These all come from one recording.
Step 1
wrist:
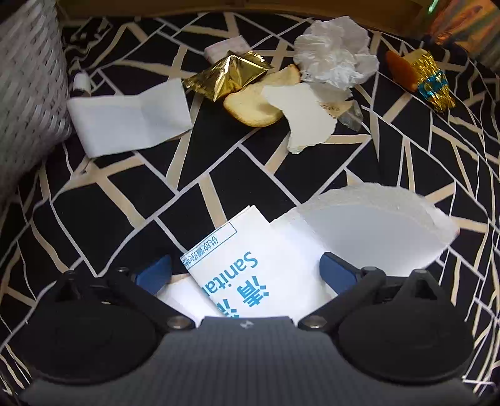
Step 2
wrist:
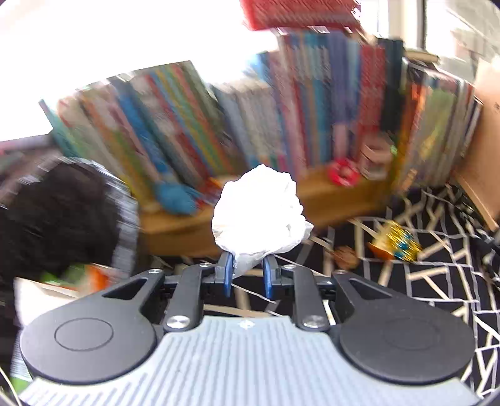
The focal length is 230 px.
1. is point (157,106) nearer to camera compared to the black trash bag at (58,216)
No
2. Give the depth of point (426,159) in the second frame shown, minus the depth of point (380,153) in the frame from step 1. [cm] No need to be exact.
16cm
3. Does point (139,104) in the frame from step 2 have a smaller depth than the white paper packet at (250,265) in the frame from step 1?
No
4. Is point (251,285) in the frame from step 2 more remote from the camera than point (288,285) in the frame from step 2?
Yes
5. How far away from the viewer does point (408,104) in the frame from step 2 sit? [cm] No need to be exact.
28cm
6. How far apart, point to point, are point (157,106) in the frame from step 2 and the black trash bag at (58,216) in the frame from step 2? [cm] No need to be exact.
20cm
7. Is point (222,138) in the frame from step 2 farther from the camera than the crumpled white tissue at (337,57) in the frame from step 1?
Yes
